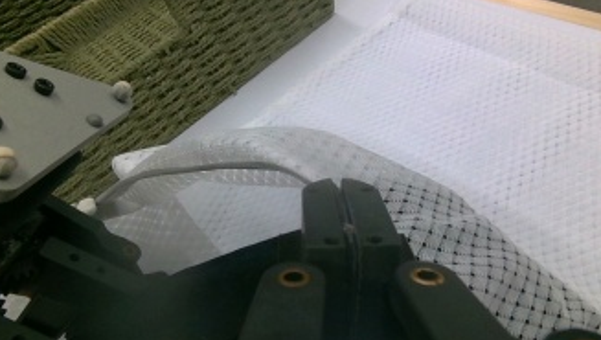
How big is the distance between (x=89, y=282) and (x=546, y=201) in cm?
24.3

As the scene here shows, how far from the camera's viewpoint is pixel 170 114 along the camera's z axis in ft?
1.111

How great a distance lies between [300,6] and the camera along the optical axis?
37.6 cm

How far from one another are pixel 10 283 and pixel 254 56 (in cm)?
28.3

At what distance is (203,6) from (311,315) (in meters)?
0.307

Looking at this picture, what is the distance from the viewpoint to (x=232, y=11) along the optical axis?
1.098 feet

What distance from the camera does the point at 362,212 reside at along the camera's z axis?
9.3cm

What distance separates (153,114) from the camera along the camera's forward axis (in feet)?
1.080

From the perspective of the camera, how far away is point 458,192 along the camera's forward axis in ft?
0.832

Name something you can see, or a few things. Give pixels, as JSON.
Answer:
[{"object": "mesh bag", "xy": [502, 125]}]

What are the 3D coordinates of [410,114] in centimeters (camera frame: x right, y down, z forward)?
(8.3, -4.1, 30.3)

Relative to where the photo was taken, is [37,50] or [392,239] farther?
[37,50]

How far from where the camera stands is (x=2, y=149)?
78mm

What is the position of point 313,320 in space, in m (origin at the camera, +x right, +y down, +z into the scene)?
(0.002, 0.023, 0.059)

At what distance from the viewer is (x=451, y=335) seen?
0.055 metres

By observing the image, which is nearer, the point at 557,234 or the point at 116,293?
the point at 116,293

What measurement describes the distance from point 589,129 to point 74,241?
29.8 cm

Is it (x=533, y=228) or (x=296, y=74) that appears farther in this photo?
(x=296, y=74)
